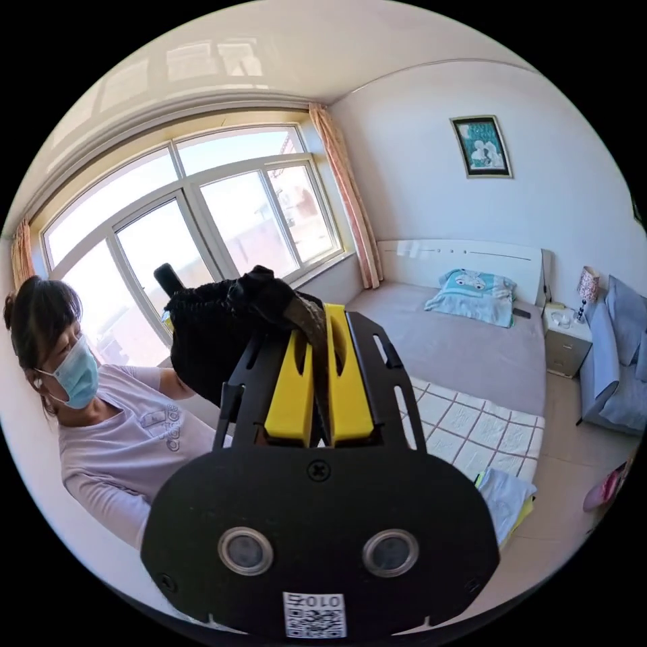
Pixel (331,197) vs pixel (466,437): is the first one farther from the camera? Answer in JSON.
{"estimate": true}

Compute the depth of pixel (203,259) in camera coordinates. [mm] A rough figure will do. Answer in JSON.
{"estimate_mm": 1381}

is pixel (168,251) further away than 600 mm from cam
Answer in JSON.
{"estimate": true}

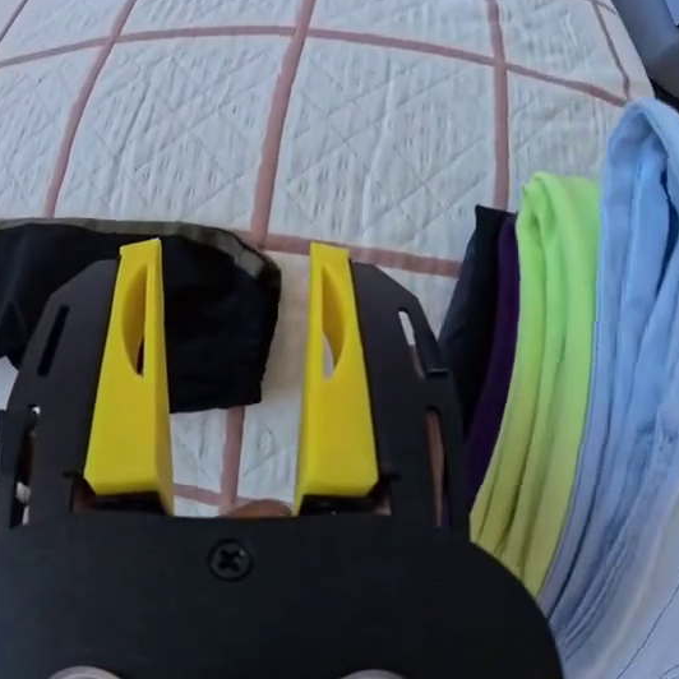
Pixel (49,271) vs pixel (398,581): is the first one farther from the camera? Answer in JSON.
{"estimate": true}

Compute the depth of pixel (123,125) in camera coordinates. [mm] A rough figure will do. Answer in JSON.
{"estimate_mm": 209}

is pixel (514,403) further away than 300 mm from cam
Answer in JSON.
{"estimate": false}

